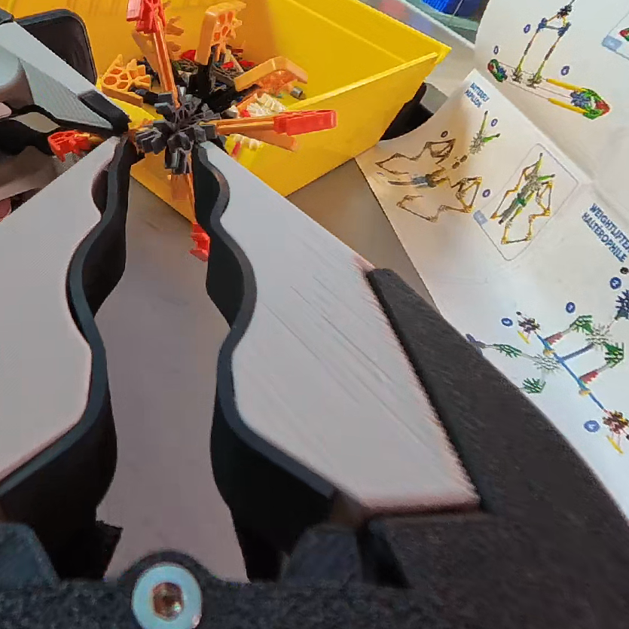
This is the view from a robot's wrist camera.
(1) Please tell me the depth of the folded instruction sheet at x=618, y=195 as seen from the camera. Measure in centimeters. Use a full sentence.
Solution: The folded instruction sheet at x=618, y=195 sits 40 centimeters from the camera.
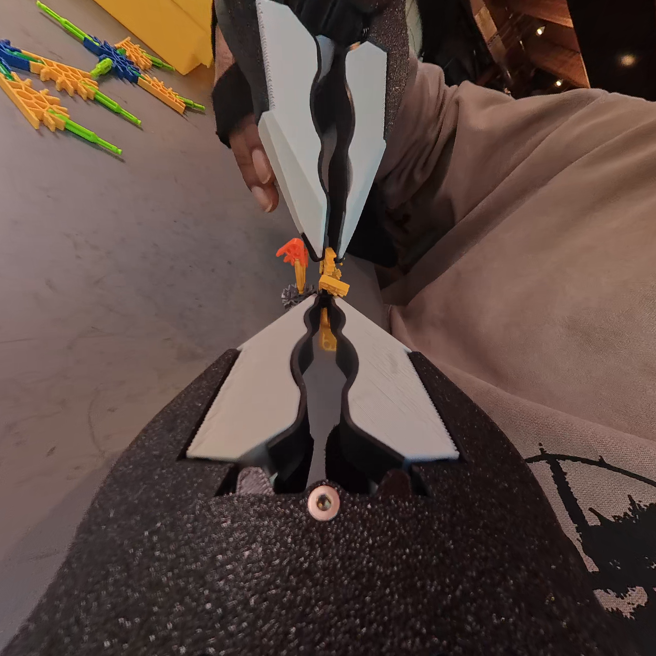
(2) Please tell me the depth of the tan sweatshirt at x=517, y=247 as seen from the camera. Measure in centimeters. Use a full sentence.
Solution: The tan sweatshirt at x=517, y=247 sits 26 centimeters from the camera.
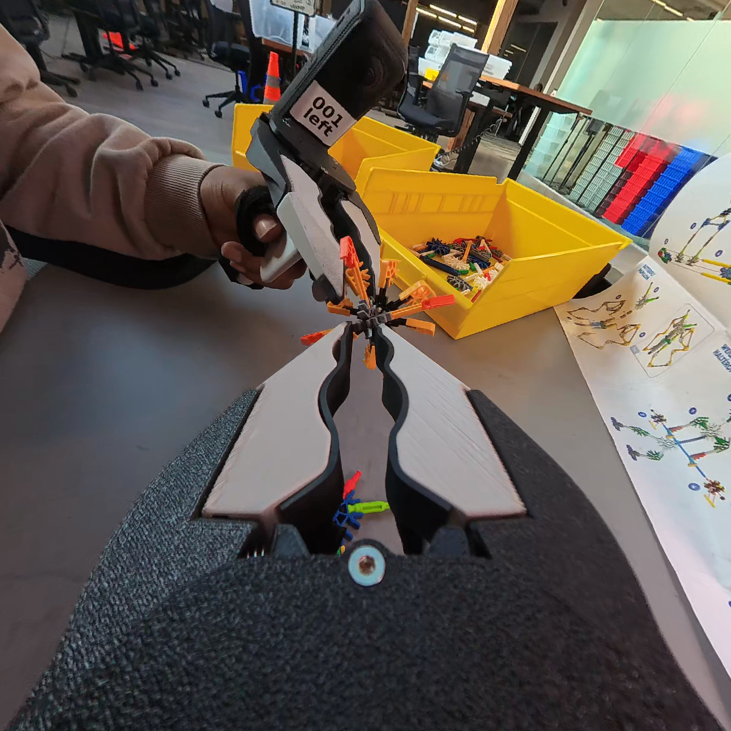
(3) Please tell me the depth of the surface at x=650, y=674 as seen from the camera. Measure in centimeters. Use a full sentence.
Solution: The surface at x=650, y=674 sits 4 centimeters from the camera.
